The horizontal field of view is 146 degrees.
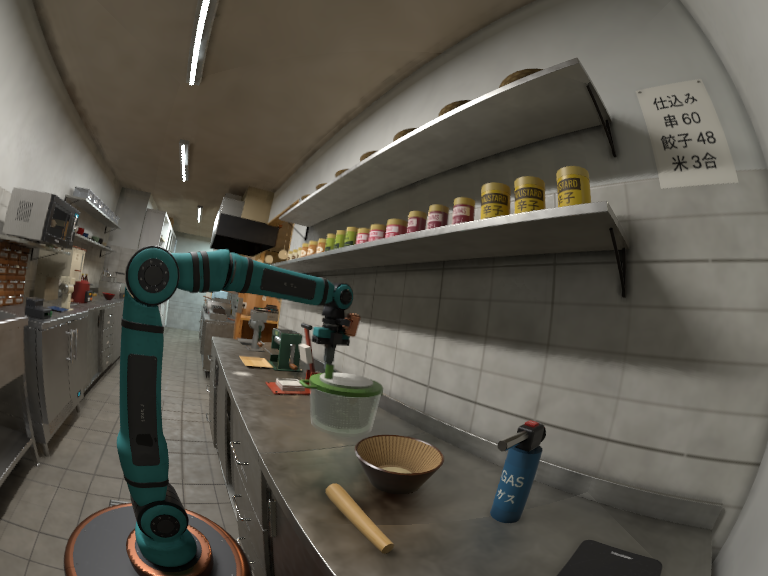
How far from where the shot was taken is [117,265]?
3.35 meters

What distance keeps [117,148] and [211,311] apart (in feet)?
8.28

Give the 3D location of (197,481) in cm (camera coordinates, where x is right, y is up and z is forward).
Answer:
(-115.9, -120.2, 135.2)

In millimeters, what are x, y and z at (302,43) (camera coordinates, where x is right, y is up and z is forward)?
(-425, 1275, 1172)

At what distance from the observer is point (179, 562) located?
1.322 feet

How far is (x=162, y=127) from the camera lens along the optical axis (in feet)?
6.21

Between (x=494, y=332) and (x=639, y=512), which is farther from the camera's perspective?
(x=494, y=332)

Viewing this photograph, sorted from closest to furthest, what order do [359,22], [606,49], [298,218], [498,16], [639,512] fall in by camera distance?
[639,512] → [606,49] → [498,16] → [359,22] → [298,218]

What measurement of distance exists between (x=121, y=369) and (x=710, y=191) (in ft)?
4.25

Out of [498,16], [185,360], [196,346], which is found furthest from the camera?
[196,346]

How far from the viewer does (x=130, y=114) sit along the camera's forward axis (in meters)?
1.60

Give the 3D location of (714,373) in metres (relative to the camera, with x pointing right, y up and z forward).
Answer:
(0.649, -0.168, 0.315)

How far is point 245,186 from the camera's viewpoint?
3.36 meters

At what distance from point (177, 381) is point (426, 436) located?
3.48m

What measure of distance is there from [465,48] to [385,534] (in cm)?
168.6

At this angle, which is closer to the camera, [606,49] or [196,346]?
[606,49]

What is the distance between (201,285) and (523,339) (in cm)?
78.9

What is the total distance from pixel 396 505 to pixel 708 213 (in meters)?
0.89

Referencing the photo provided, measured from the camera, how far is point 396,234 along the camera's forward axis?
1018 millimetres

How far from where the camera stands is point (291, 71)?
1399 millimetres

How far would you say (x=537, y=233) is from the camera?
565 mm

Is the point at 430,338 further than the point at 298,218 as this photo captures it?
No

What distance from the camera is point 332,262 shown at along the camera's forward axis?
4.584 ft
